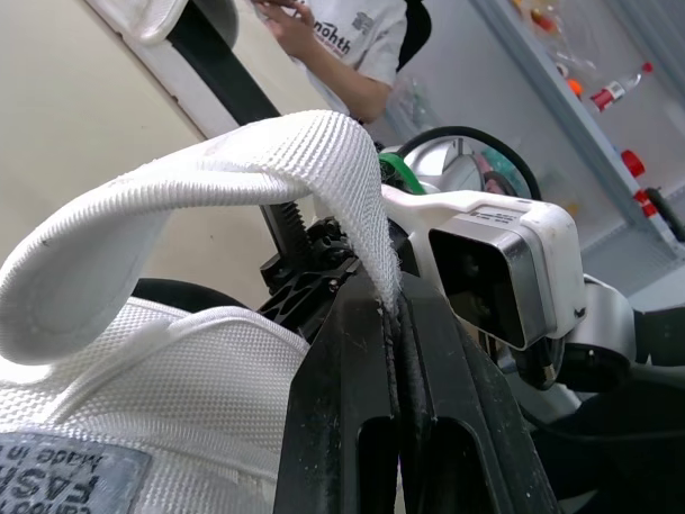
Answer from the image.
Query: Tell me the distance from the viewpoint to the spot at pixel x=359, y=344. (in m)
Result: roughly 0.068 m
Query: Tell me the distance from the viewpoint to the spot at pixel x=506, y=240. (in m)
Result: roughly 0.134 m
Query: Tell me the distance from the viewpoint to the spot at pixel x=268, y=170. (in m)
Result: roughly 0.065 m
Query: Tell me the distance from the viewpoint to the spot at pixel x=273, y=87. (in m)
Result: roughly 0.467 m
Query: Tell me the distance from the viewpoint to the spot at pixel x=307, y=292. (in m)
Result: roughly 0.161 m
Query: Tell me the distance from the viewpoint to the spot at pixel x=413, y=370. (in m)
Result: roughly 0.066 m
